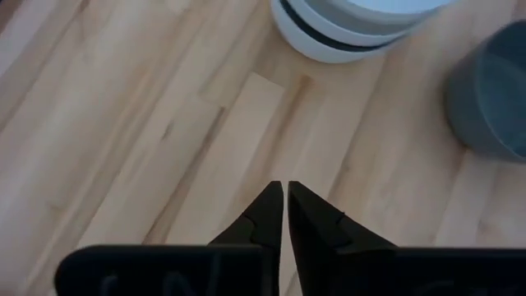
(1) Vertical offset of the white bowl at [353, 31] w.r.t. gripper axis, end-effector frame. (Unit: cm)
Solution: 7.3 cm up.
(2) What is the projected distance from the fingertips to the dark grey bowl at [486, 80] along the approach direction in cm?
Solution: About 24.8 cm.
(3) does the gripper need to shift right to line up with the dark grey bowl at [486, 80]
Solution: Yes.
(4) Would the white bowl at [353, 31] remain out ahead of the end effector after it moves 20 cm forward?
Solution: No.
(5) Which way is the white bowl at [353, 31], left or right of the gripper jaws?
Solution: Right.
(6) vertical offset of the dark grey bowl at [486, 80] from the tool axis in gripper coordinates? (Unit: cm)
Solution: 2.5 cm up.
